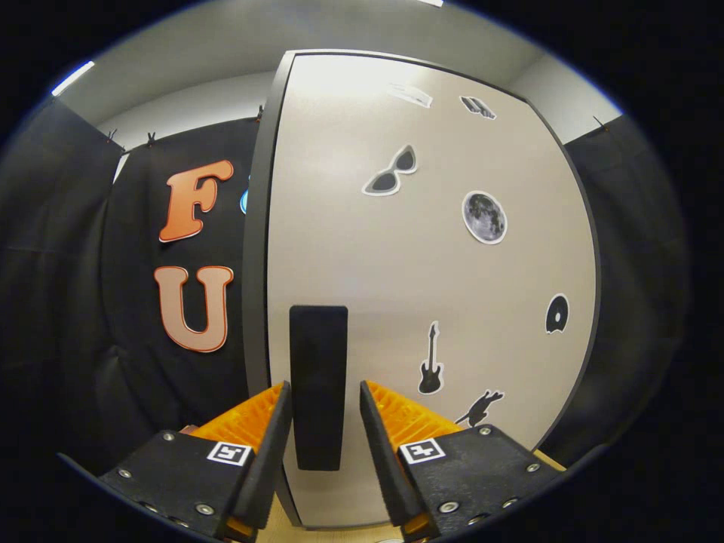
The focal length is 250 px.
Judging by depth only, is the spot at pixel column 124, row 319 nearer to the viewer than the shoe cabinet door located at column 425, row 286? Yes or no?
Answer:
No.
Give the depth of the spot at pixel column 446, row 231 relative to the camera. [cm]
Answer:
16.5 cm.
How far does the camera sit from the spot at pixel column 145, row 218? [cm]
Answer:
60.6 cm.
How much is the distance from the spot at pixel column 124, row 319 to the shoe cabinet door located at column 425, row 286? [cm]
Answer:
93.2 cm.
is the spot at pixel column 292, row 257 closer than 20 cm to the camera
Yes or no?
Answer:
Yes.
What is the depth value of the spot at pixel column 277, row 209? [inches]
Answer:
5.9 in.
